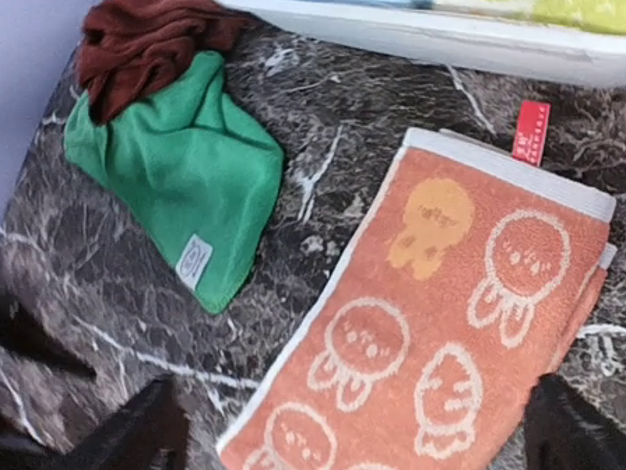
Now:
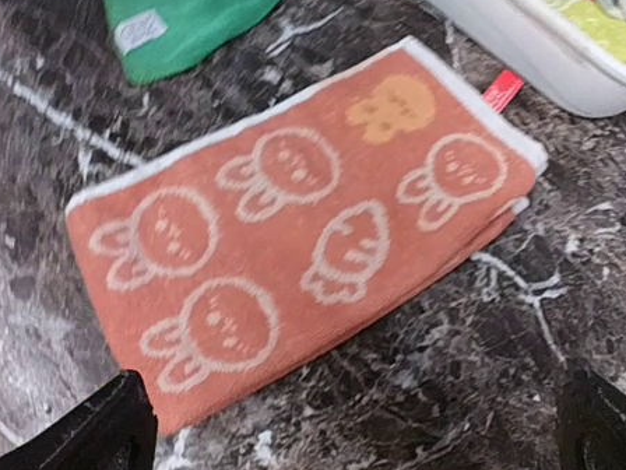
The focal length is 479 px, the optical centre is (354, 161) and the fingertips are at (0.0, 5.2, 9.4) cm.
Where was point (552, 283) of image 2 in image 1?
out of view
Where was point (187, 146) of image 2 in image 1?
[275, 362]
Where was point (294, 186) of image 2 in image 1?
[373, 363]
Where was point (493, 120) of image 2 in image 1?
[536, 179]
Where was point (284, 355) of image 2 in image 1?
out of view
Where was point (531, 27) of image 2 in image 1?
[518, 52]
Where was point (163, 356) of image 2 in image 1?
out of view
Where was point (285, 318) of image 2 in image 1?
out of view
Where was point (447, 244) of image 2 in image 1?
[539, 351]
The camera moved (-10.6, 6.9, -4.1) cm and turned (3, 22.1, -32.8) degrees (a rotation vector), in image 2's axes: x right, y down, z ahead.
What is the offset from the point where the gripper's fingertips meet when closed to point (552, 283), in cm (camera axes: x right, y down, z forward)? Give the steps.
Same point in image 1: out of view, so can't triangulate
Depth by eye ≈ 26.7 cm
Right of the camera ≈ 12.0 cm
Down from the camera ≈ 7.3 cm
Offset = (right, down, depth) − fingertips = (12.0, 7.3, 26.7) − (0.0, 5.2, 9.4) = (12.0, 2.1, 17.3) cm
Between the fingers? no
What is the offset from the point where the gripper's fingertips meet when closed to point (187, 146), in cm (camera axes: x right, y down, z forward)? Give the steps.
Same point in image 1: (275, 362)
Lens distortion: significant, but it mostly cancels in the depth
Corrected for the turn = (275, 362) rotated by (-3, -22.1, 32.8) degrees = (-71, 284)
Parallax in x = -71 − 187 = -258 px
Pixels from centre = -71 − 354 = -425 px
Depth = (focal length × move right − pixels from centre × move ahead) / parallax = (479 × (-10.6) − (-425) × (-4.1)) / (-258) = (-5077.4 − 1742.5) / (-258) = -6819.9 / (-258) = 26.4 cm
Right of the camera ≈ -9.6 cm
Down from the camera ≈ -0.9 cm
Offset = (right, down, depth) − fingertips = (-9.6, -0.9, 26.4) − (0.0, 5.2, 9.4) = (-9.6, -6.1, 17.0) cm
Between the fingers? no
